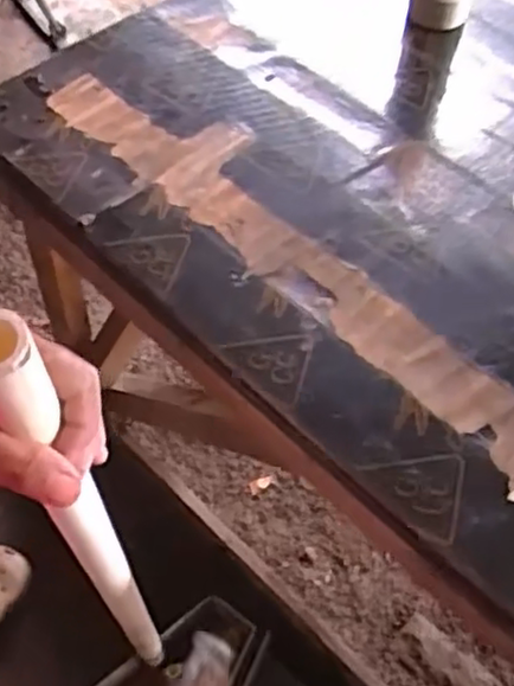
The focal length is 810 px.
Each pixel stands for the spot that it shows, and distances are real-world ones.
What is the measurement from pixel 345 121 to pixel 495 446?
0.434 m

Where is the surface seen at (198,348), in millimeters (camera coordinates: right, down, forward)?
(-56, 5, 764)

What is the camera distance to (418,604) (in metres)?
1.378

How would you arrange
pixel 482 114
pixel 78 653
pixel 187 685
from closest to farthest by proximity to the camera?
1. pixel 482 114
2. pixel 187 685
3. pixel 78 653

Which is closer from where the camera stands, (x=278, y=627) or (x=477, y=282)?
(x=477, y=282)

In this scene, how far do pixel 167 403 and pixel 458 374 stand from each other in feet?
1.780

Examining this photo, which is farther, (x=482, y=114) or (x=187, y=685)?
(x=187, y=685)

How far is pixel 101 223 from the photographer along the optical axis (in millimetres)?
816

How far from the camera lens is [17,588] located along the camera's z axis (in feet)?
4.123

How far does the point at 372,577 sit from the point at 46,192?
0.888 meters

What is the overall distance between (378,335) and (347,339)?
0.029 m

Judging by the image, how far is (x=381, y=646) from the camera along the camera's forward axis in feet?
4.411

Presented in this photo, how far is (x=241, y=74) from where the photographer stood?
98.4cm

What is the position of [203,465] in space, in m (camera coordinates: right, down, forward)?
(-0.100, 0.224, 1.492)

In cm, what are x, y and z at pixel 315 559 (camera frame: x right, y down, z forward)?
(10.0, 37.3, 141.0)

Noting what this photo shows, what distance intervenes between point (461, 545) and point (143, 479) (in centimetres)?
69.0

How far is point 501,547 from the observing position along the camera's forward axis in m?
0.636

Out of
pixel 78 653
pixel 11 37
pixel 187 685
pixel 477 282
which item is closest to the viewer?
pixel 477 282

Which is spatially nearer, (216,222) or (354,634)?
(216,222)

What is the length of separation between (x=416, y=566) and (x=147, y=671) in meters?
0.691

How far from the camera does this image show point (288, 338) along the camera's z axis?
2.461 feet

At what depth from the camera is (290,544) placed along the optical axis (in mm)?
1423

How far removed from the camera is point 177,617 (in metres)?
1.168
